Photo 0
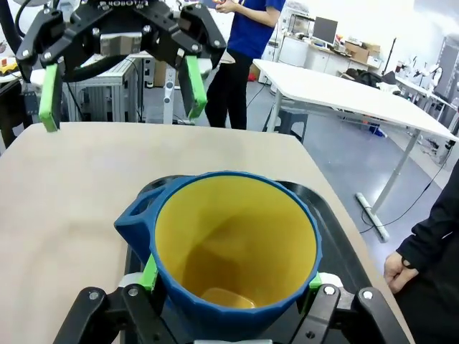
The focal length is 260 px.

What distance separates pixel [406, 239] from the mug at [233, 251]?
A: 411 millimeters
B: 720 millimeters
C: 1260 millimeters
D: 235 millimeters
A

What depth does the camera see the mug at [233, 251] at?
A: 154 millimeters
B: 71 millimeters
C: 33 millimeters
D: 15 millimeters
A

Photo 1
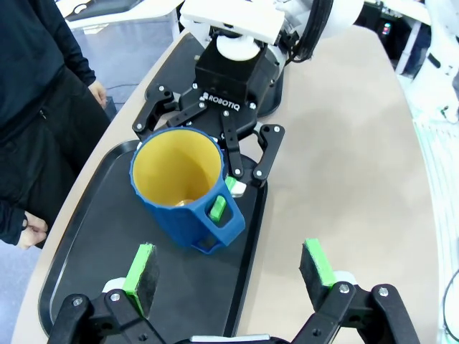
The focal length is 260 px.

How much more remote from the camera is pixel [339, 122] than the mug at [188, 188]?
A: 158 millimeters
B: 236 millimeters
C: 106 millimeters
A

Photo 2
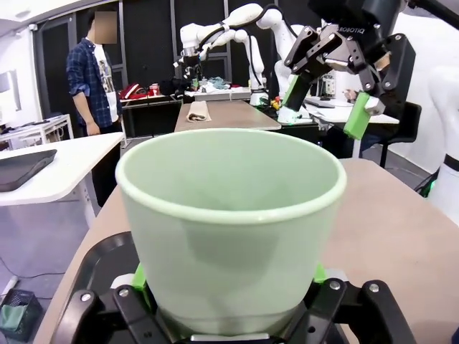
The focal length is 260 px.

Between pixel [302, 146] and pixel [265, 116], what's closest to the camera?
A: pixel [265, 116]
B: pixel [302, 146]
B

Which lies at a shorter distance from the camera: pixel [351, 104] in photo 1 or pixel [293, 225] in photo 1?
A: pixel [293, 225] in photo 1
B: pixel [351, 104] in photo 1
A

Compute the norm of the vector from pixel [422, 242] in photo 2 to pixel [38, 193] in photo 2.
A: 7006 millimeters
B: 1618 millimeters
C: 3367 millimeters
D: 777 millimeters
D

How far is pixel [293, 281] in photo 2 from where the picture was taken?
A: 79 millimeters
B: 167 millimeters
A

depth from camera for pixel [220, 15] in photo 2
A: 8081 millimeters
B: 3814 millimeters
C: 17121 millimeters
B

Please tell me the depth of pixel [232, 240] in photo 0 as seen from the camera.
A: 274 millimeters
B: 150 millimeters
B

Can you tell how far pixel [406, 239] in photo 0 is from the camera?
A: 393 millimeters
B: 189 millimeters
A

